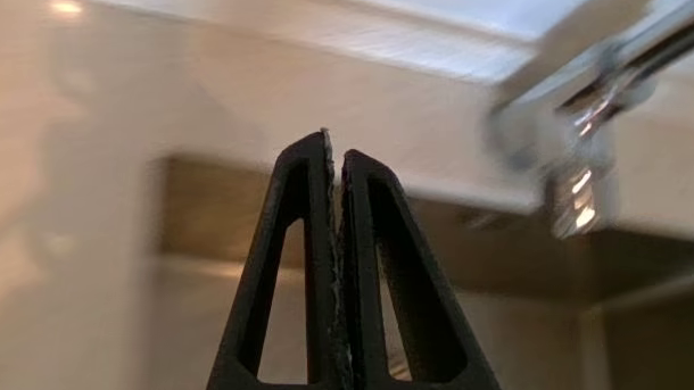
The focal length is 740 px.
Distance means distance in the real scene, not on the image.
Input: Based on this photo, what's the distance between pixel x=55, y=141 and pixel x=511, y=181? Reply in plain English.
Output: Measured in 3D, the distance from pixel x=55, y=141 to pixel x=511, y=181 is 31.1 cm.
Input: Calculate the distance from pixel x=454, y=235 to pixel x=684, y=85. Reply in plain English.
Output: The real-world distance between pixel x=454, y=235 and pixel x=684, y=85 is approximately 20.2 cm.
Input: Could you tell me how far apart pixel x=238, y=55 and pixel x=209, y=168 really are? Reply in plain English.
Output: The distance of pixel x=238, y=55 from pixel x=209, y=168 is about 8.2 cm.
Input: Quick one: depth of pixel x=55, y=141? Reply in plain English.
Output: In this image, the depth of pixel x=55, y=141 is roughly 41.5 cm.
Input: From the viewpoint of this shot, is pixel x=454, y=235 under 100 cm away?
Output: yes
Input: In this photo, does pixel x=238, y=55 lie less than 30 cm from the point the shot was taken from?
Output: no
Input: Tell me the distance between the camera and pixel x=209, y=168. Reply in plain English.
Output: The depth at pixel x=209, y=168 is 46.3 cm.
